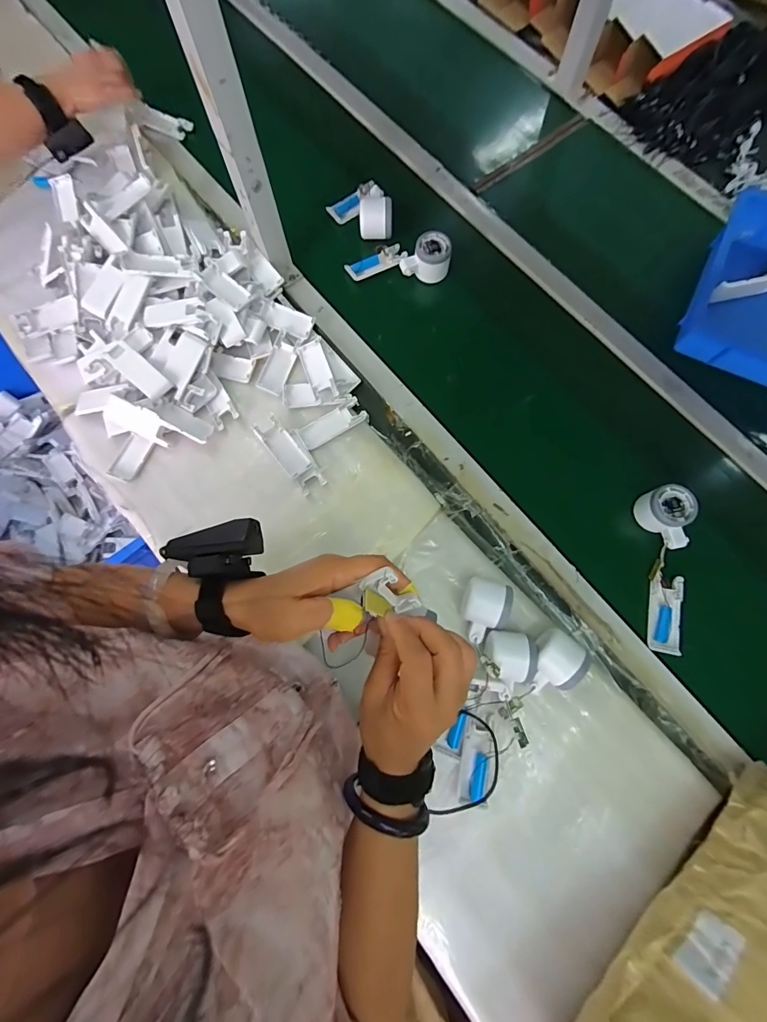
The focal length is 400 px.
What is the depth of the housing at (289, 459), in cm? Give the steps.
Endpoints: (270, 420), (324, 485)
True span ~ 12.5 cm
Span in the image = sqrt((324 - 270)**2 + (485 - 420)**2) = 85 px
Distance = focal length * true span / span in the image = 400 * 12.5 / 85 = 58.8 cm
